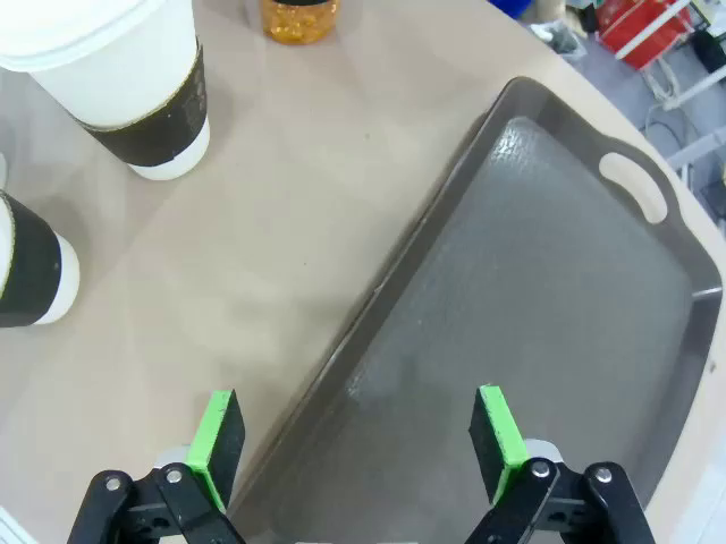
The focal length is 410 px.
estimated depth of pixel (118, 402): 21.8 centimeters.
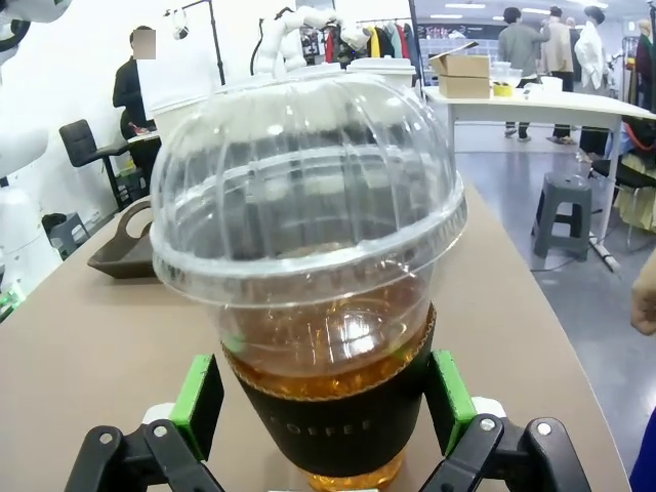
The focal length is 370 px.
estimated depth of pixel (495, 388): 20.3 centimeters.
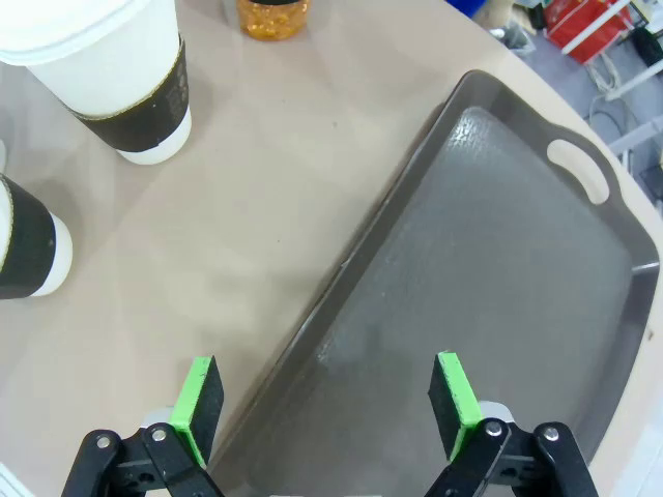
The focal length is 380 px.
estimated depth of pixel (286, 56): 27.1 centimeters.
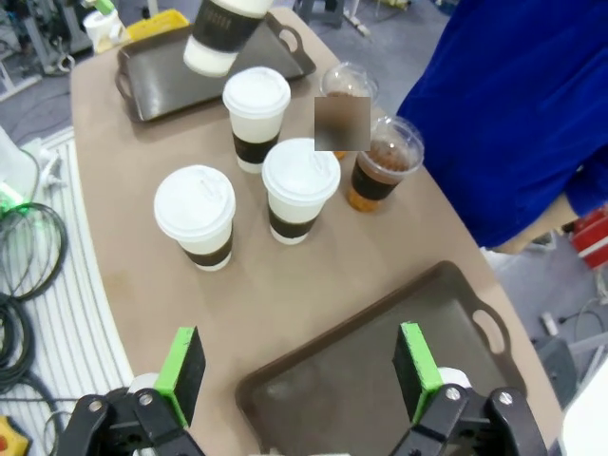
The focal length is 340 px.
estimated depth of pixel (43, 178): 62.3 centimeters.
